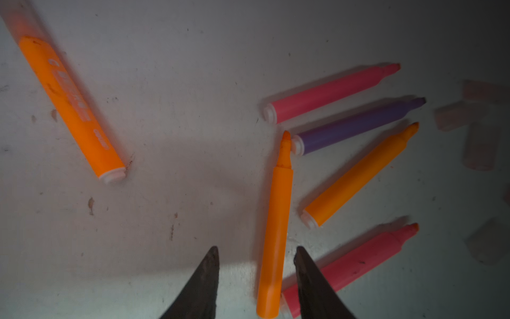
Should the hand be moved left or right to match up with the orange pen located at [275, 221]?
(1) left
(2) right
2
